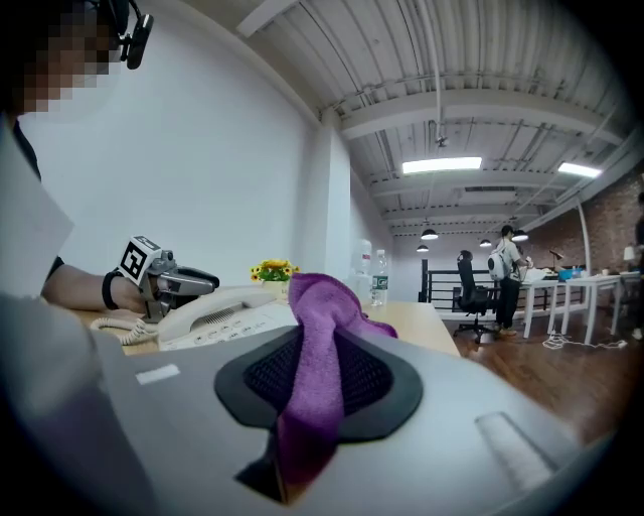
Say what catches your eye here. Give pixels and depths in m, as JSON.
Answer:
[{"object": "cloth", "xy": [317, 364], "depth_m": 0.096}, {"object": "phone", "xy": [216, 313], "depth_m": 0.205}]

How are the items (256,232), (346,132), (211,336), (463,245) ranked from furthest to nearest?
(463,245)
(346,132)
(256,232)
(211,336)

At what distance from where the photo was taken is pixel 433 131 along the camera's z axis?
1.650m

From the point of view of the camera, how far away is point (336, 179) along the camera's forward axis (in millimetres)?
1521

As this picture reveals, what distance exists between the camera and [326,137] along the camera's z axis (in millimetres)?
1502

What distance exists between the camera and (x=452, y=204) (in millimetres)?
3500

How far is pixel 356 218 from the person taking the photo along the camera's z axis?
2786mm

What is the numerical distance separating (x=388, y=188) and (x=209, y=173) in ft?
11.535

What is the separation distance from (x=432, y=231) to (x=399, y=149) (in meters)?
2.306

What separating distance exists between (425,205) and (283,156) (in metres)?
4.477

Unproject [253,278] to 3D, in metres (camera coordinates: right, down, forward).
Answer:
(-0.266, 0.090, 0.544)

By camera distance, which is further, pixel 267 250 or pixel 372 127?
pixel 372 127

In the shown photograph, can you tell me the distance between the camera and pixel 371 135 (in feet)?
6.669

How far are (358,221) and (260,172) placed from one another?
2172 mm

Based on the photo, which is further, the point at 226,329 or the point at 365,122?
the point at 365,122

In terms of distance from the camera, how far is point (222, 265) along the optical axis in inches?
31.58

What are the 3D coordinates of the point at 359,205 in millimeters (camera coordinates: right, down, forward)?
(732, -1002, 2919)

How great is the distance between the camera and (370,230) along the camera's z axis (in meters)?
3.500
